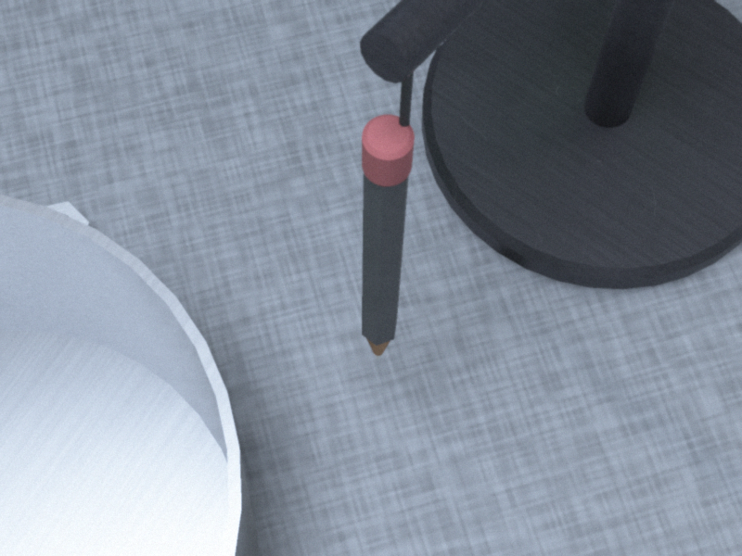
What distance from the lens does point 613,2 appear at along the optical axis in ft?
1.508

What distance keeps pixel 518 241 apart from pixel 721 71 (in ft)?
0.332

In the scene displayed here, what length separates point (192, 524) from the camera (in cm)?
39.1

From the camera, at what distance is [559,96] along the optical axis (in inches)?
17.45

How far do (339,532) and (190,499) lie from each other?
48 mm

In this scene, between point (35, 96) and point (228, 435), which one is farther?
point (35, 96)

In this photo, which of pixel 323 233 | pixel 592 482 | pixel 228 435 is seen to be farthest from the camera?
pixel 323 233

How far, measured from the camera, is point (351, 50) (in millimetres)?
467

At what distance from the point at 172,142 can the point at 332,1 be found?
84 mm

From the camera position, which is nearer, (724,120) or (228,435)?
(228,435)

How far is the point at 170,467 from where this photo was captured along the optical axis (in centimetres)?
39.8

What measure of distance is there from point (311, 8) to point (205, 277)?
11.6 centimetres

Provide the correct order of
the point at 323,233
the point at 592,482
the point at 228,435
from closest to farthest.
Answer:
1. the point at 228,435
2. the point at 592,482
3. the point at 323,233

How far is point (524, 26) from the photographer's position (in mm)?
455

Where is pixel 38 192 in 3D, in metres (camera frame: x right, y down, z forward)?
(-0.117, -0.030, 0.441)

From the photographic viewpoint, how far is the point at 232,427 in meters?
0.310

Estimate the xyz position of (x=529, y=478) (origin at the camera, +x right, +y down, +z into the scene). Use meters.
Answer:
(0.051, 0.064, 0.402)

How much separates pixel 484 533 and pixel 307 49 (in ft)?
0.624

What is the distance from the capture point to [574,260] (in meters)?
0.418

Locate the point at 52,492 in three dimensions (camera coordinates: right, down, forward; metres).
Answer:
(-0.100, 0.068, 0.395)

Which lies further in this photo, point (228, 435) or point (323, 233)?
point (323, 233)

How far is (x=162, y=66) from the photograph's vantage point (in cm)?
46.3

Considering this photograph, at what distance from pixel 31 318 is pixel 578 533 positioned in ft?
0.618
